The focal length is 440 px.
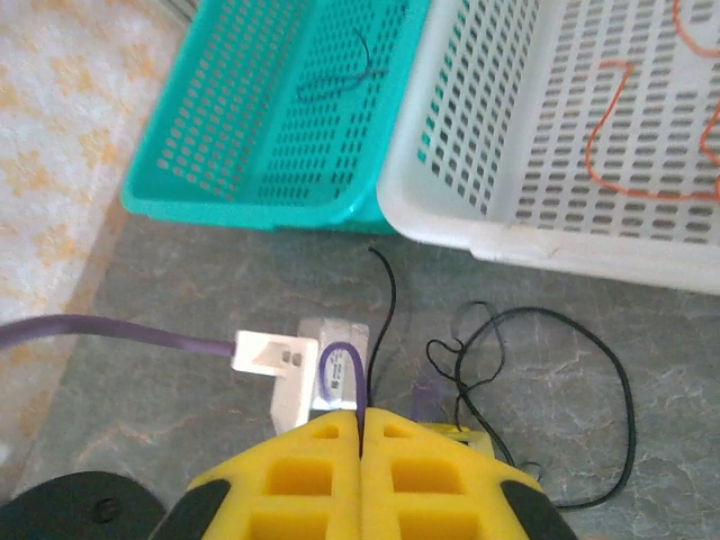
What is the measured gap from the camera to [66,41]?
1.819ft

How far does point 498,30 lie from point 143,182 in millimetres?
304

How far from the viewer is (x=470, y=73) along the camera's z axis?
10.75 inches

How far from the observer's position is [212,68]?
41.5 centimetres

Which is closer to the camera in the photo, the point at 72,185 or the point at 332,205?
the point at 332,205

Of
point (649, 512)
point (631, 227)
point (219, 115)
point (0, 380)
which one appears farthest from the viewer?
point (0, 380)

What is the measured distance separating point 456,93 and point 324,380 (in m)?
0.19

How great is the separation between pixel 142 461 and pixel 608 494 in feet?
1.26

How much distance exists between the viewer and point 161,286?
47.7 cm

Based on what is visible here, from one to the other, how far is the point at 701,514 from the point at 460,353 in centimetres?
14.0

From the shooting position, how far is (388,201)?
22.6cm

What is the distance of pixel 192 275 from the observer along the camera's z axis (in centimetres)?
45.6

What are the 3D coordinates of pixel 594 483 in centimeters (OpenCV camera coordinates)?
(12.3, 11.6, 23.2)

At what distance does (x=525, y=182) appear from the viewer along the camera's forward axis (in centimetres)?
29.9

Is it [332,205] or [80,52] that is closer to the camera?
[332,205]

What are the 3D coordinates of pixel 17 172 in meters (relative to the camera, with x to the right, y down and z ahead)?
(-0.420, -0.113, 0.527)

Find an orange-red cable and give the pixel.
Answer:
(608, 114)

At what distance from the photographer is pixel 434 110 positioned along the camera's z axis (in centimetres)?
25.6
